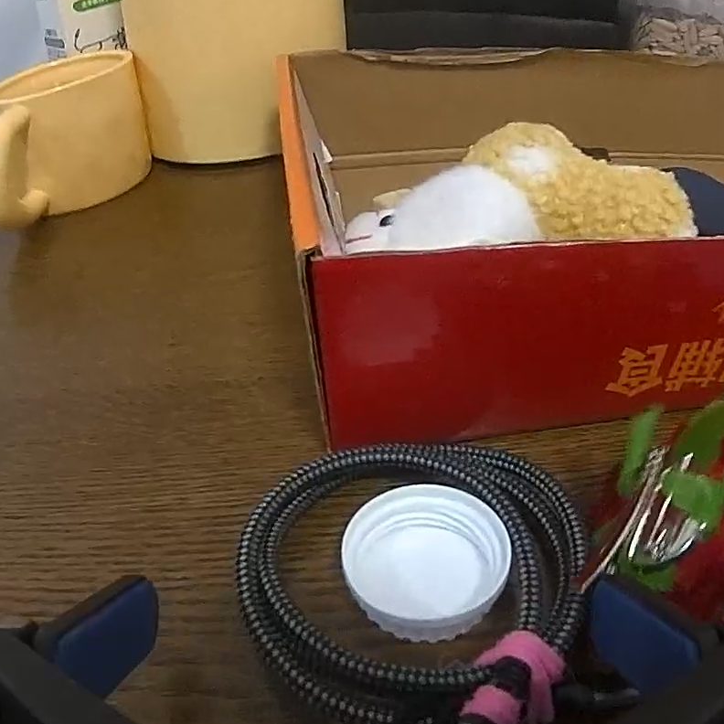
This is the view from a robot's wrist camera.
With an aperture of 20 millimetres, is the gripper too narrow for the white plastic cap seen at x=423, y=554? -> Yes.
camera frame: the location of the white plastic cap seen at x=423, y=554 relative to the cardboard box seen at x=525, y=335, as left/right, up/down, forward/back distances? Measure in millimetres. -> Left: 29 millimetres / down: 55 millimetres / back: 19 millimetres.
